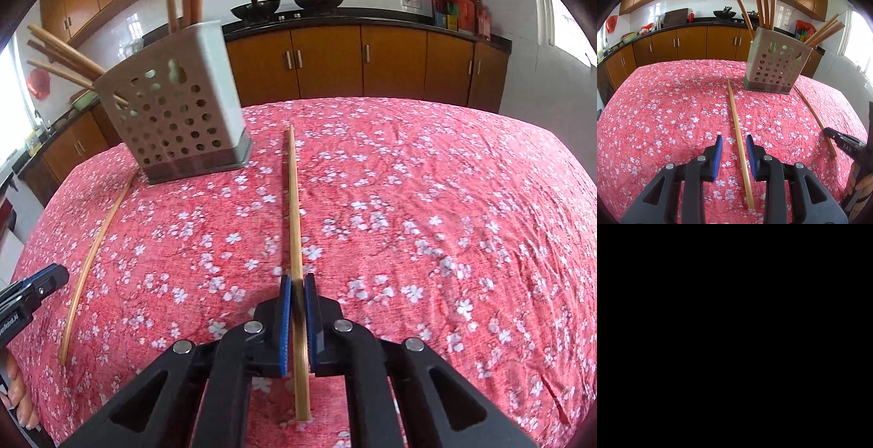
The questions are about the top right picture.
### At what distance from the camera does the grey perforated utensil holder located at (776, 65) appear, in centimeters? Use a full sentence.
The depth of the grey perforated utensil holder located at (776, 65) is 18.9 centimeters.

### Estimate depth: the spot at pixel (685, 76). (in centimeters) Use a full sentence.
Seen from the camera, the spot at pixel (685, 76) lies at a depth of 24.0 centimeters.

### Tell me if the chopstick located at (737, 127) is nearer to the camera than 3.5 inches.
no

